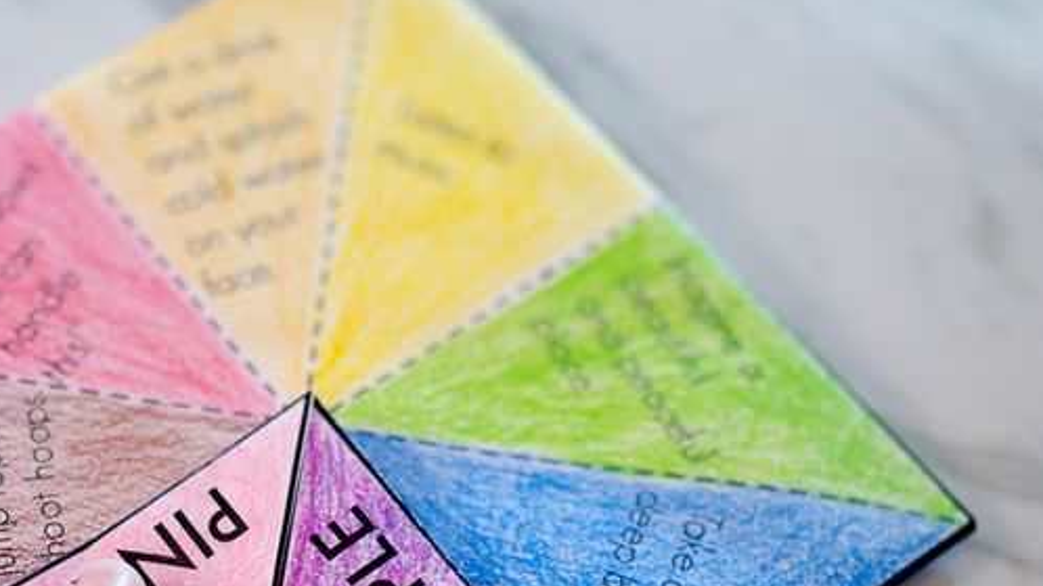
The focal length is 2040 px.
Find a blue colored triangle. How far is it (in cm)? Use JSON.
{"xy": [646, 574], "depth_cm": 22.7}
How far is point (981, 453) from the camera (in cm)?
24.1
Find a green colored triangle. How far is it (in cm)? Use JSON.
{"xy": [652, 381], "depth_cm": 23.9}
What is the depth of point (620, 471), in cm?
23.2
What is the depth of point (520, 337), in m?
0.241
